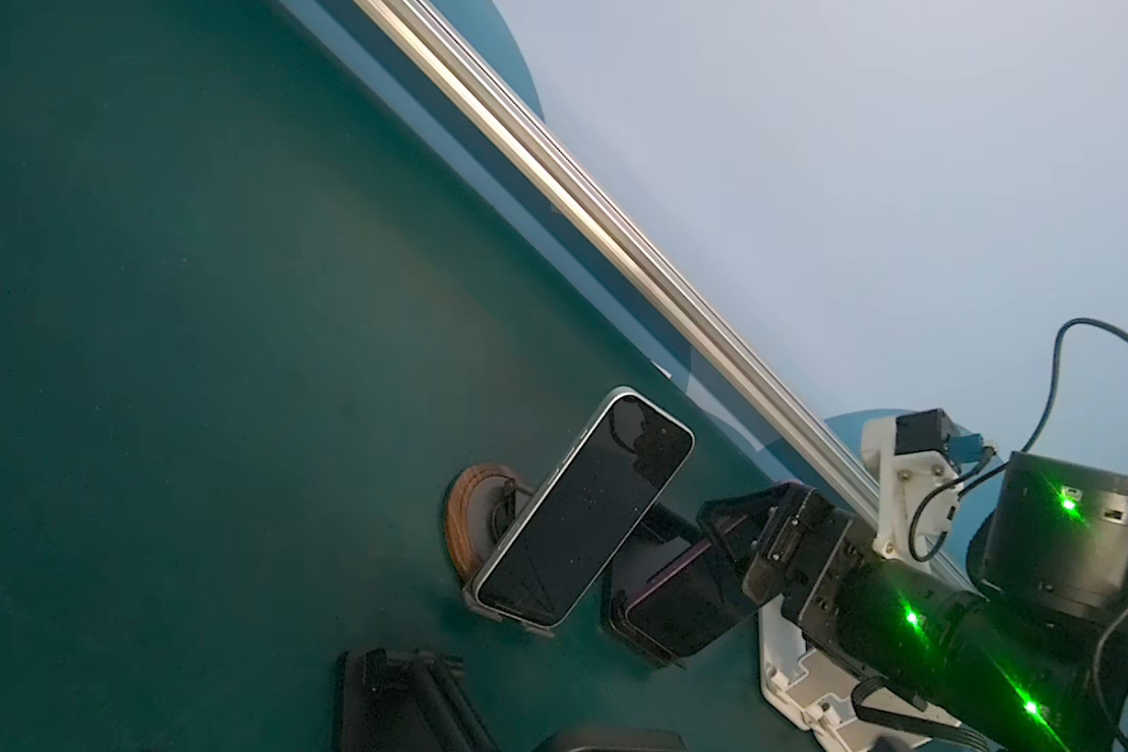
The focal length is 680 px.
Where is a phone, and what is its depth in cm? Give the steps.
Location: (603, 488)
Opposite edges: (502, 619), (661, 409)
Span in the image = sqrt((661 - 502)**2 + (619 - 409)**2) = 263 px
Real span ~ 14.5 cm
Depth = focal length * real span / span in the image = 680 * 14.5 / 263 = 37.5 cm
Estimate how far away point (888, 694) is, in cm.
35.8
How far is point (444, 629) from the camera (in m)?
0.376
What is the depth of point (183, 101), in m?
0.413
